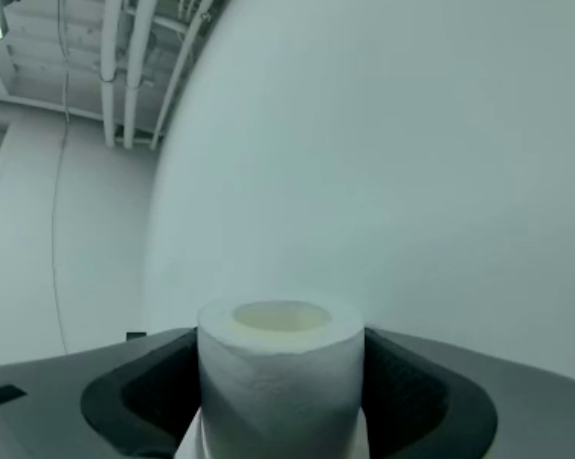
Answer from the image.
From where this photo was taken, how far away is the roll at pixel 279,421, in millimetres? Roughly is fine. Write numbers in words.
sixty-two millimetres
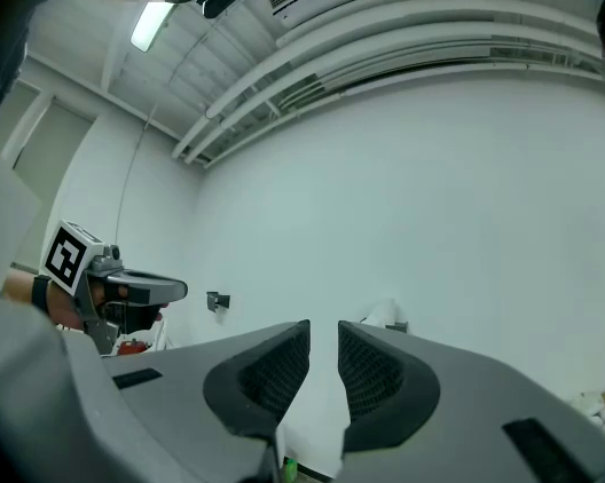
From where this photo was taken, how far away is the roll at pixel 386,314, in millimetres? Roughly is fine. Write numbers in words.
five hundred fifty millimetres
